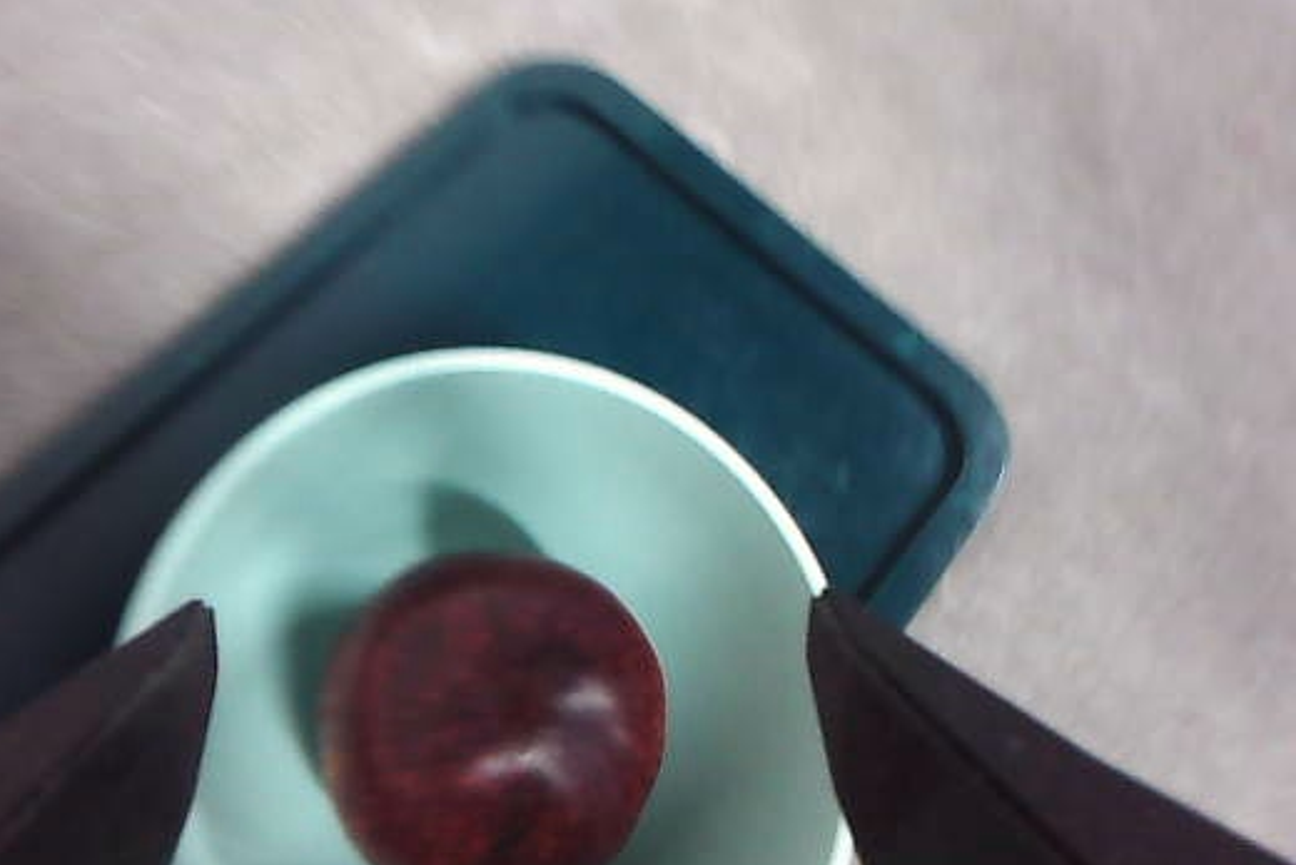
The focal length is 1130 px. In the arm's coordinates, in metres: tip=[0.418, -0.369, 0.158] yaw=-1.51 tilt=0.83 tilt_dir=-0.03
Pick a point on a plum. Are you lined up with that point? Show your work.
Plum: at (492, 726)
Where the gripper would land if lowered vertically: (482, 727)
Gap right in the image: about 0.002 m
Gap up in the image: about 0.000 m
Image right, in the arm's axes = (cos(yaw), sin(yaw)) = (cos(-1.51), sin(-1.51)) = (0.061, -0.998)
Image up, in the arm's axes = (-sin(yaw), cos(yaw)) = (0.998, 0.061)
Move = gap right * image right + gap up * image up = 0.002 * (0.061, -0.998) + 0.000 * (0.998, 0.061) = (0.000, -0.002) m
New position = tip + move = (0.418, -0.369) + (0.000, -0.002) = (0.418, -0.371) m
Distance to move = sqrt(0.000^2 + (-0.002)^2) = 0.002 m
Lined up (within 0.02 m)? 0.002 < 0.02, so yes
